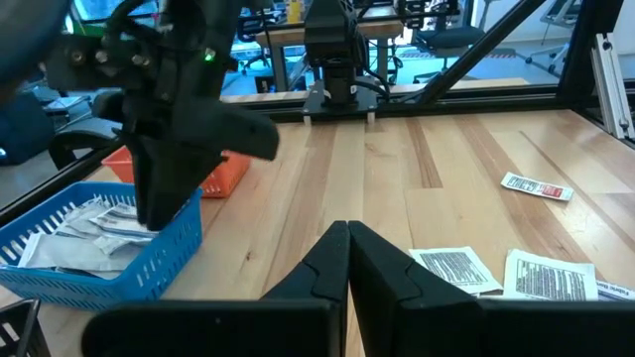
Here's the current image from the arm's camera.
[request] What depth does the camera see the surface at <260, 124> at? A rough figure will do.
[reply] Around 22 centimetres.
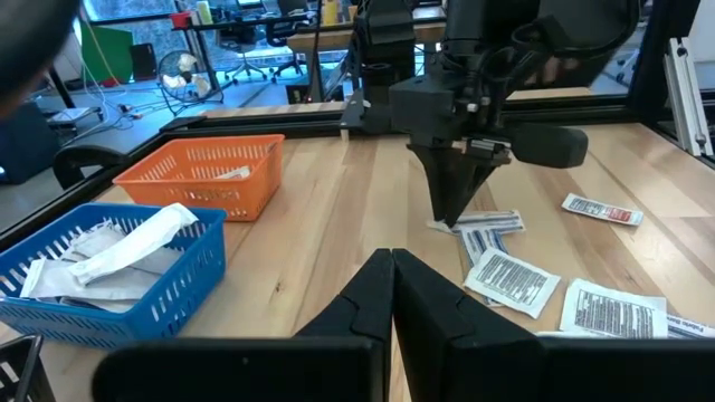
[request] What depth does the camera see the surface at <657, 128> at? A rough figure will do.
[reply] Around 48 centimetres.
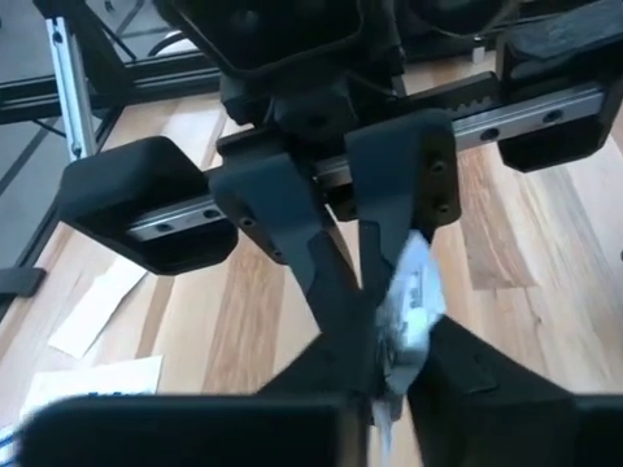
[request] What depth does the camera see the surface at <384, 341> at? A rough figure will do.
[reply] Around 8 centimetres.
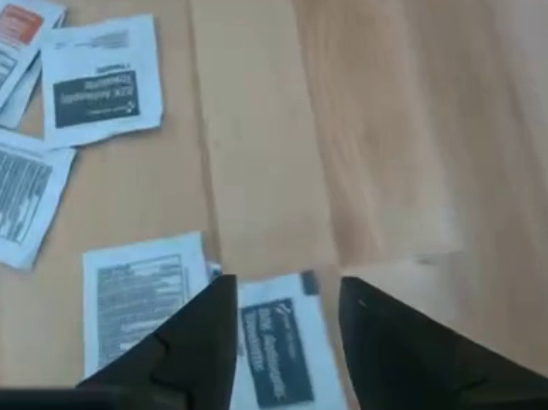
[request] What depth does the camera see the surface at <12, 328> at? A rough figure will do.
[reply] Around 17 centimetres.
